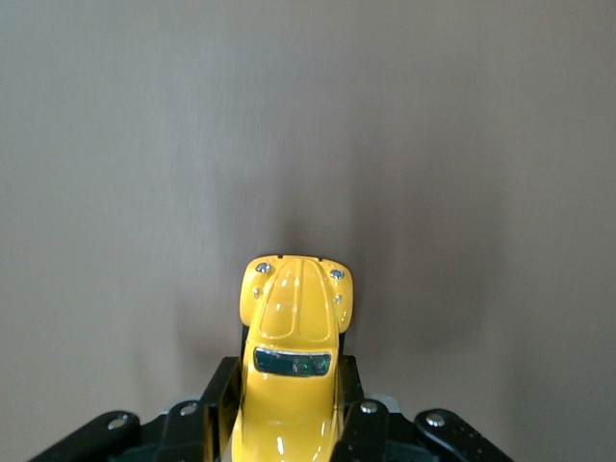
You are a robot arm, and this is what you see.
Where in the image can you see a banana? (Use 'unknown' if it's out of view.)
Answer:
unknown
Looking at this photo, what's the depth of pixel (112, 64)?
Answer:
15.6 centimeters.
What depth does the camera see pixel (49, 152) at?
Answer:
15.7 centimeters.
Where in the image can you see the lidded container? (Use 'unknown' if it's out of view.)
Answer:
unknown
